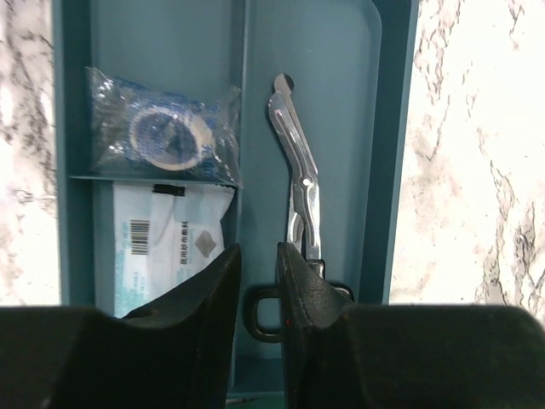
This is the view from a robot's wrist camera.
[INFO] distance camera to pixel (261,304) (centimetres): 19
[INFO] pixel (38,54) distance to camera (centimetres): 16
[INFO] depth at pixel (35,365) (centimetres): 3
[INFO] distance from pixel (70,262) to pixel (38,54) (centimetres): 10
